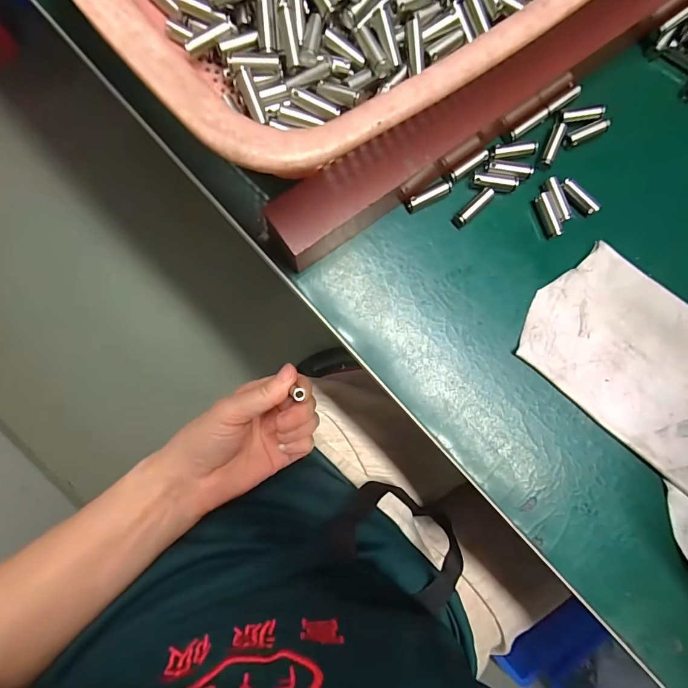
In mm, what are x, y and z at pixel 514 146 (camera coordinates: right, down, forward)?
(93, -108, 213)

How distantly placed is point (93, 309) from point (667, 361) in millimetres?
1056

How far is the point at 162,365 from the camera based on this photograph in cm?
101.6

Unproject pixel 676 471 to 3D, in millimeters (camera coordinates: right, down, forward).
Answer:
(181, 70, 213)

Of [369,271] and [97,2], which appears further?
[369,271]

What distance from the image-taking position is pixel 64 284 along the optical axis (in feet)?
2.930

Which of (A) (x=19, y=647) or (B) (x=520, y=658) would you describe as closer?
(A) (x=19, y=647)

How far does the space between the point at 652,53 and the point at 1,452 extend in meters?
1.246

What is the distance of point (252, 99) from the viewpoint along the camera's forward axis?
18.6 centimetres

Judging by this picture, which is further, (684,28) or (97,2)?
(684,28)

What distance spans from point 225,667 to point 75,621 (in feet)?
0.460

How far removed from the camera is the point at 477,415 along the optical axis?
21.1 cm

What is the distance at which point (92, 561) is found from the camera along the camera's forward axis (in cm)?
22.4

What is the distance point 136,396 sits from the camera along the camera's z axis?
987 mm

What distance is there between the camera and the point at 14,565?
0.704 ft

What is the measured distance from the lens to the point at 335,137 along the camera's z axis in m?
0.132

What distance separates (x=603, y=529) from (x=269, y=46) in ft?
0.986

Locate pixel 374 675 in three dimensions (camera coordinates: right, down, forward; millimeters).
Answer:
(11, 124, 146)

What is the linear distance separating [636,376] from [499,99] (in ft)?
0.533

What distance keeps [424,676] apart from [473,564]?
274 millimetres

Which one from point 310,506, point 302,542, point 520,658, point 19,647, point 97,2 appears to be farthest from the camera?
point 520,658

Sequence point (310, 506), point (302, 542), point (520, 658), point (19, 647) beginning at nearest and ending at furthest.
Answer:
point (19, 647)
point (302, 542)
point (310, 506)
point (520, 658)

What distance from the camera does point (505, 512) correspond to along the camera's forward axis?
21.1 centimetres
